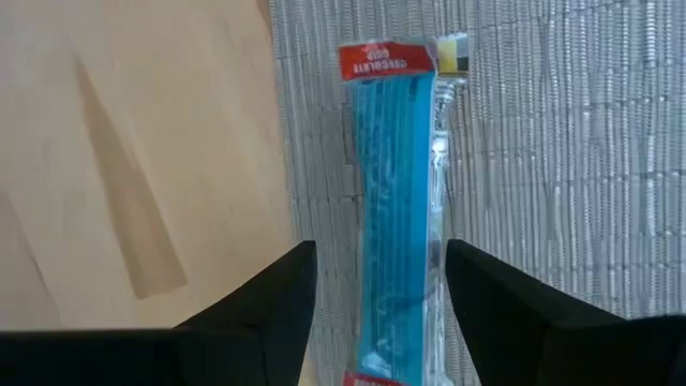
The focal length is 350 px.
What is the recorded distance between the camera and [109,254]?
0.524 feet

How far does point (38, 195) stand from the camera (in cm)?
16.5

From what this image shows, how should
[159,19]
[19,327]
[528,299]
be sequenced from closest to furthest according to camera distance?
[528,299] < [159,19] < [19,327]

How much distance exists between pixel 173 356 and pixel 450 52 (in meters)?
0.117

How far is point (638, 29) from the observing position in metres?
0.106

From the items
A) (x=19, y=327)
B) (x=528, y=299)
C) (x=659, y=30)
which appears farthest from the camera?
(x=19, y=327)

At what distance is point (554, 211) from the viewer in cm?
11.8

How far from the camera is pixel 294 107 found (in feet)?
0.434

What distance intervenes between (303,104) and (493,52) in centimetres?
6.9

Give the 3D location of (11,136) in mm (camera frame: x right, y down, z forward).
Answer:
(-160, -27, 164)

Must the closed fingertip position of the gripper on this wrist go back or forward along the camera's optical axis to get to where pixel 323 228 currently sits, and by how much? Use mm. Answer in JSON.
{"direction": "forward", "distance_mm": 27}

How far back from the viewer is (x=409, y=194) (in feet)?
0.361

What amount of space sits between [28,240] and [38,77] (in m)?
0.079

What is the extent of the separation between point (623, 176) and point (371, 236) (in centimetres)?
8.4

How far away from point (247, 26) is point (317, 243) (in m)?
0.088

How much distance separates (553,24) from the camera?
0.111 metres

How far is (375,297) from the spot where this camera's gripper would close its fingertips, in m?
0.019

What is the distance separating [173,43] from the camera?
140mm

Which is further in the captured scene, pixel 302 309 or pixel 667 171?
pixel 667 171

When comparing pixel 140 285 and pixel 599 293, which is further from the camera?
pixel 140 285

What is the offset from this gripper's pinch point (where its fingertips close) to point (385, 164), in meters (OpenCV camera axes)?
(0.001, -0.028, 0.003)

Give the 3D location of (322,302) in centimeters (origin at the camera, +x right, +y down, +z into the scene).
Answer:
(-1.1, 4.4, 14.0)

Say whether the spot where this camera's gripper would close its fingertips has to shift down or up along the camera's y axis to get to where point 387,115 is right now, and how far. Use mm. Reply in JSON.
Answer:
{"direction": "up", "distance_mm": 43}

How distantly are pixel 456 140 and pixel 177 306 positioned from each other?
13.8 cm

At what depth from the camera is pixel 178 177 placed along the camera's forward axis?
147mm

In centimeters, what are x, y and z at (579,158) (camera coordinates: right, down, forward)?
(7.6, -1.2, 11.4)

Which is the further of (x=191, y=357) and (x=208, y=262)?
(x=208, y=262)
